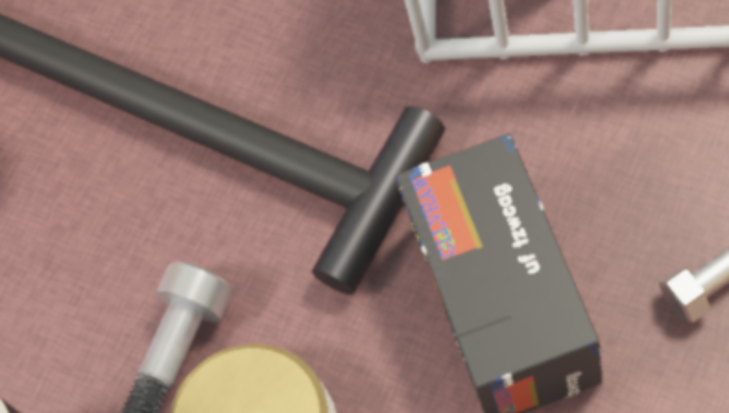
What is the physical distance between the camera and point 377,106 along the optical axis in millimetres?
876

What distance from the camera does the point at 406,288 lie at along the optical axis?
2.708 ft

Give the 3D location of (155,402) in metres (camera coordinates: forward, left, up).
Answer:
(0.800, 0.110, -0.104)

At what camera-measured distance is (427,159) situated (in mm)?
840

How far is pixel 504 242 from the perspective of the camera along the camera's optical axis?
0.751 meters

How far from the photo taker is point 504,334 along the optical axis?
0.731m

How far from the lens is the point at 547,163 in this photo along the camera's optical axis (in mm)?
843

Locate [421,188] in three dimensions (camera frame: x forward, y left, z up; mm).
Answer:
(771, -30, 9)

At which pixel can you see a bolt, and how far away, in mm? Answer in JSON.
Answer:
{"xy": [726, 266], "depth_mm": 778}

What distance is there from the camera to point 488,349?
730mm

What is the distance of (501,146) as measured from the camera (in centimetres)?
77.4
